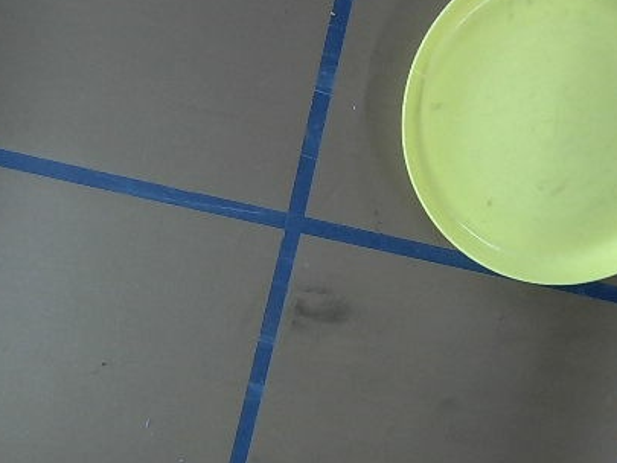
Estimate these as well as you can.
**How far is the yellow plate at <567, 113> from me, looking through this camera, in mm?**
406 mm.

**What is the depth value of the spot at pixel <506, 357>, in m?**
0.430 m.

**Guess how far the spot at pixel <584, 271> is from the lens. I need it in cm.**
41.0 cm.

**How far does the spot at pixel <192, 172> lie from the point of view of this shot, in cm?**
40.9 cm.

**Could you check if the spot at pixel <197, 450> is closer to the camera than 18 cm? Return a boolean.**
False

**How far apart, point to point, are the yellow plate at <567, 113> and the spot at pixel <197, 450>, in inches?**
11.8 in.

